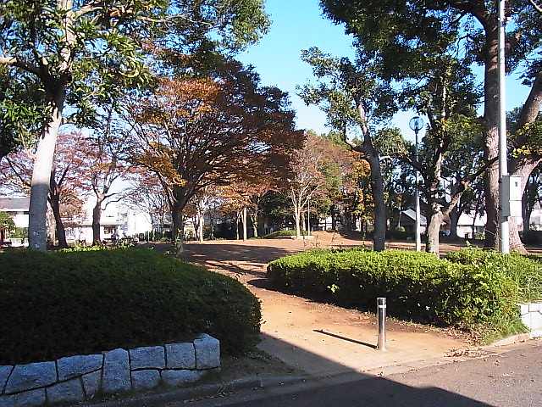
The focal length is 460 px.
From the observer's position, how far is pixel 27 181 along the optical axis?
1043 inches

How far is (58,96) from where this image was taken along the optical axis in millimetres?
10086

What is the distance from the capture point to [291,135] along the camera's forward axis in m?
17.8

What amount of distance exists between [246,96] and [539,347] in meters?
12.9

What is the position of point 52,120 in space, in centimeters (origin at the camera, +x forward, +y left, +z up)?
(980, 462, 174)

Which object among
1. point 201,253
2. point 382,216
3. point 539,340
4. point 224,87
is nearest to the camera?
point 539,340

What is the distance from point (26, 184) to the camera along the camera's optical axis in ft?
84.7

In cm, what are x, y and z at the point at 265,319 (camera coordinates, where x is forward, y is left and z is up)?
(890, 11, -221)

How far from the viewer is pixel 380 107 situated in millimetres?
14539

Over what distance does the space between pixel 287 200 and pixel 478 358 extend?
42.1m

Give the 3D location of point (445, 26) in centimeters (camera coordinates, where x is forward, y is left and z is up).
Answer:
(1365, -514, 519)

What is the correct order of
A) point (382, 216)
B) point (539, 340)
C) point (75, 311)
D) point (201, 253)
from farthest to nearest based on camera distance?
point (201, 253), point (382, 216), point (539, 340), point (75, 311)

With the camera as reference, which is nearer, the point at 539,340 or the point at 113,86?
the point at 539,340

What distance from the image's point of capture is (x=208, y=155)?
62.4ft

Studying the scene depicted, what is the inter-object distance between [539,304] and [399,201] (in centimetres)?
4251

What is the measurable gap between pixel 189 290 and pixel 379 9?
10.3 m

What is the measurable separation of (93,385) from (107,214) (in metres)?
68.6

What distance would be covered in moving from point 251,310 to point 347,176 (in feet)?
124

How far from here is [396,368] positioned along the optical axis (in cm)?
599

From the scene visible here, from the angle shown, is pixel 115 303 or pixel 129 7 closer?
pixel 115 303

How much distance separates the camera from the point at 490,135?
490 inches

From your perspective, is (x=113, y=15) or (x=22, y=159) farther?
(x=22, y=159)

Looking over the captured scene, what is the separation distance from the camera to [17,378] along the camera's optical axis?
4289mm
